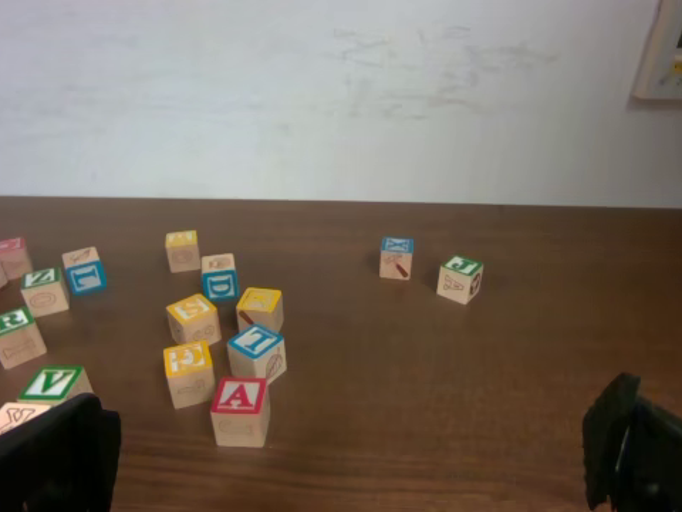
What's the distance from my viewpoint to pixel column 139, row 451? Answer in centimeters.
28.6

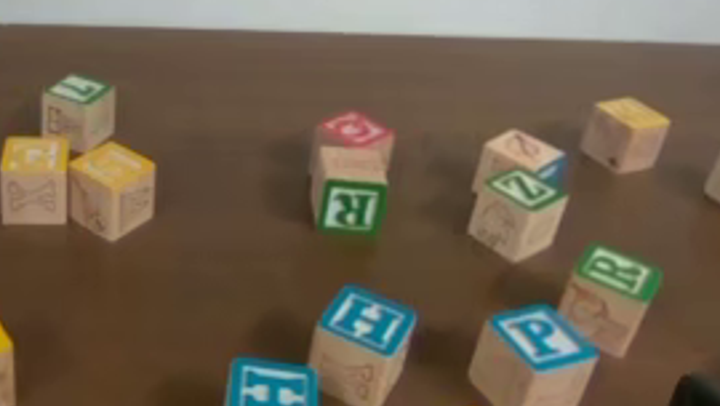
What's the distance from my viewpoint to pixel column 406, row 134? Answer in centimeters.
53.7

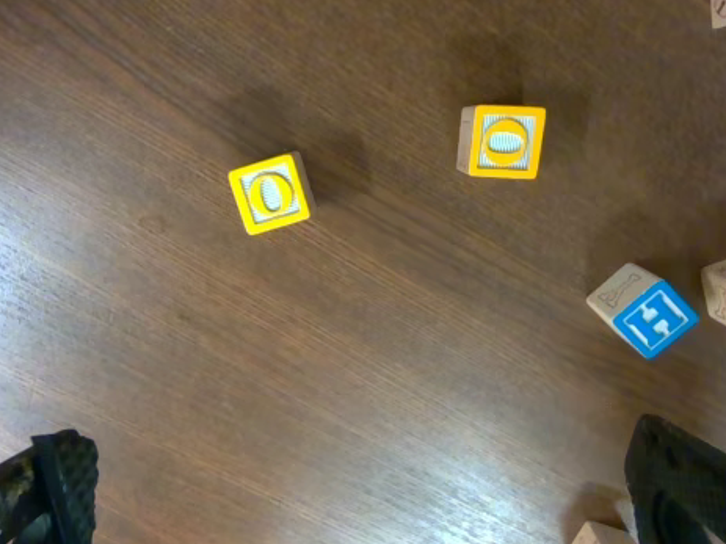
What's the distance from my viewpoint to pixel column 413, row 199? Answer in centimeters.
26.0

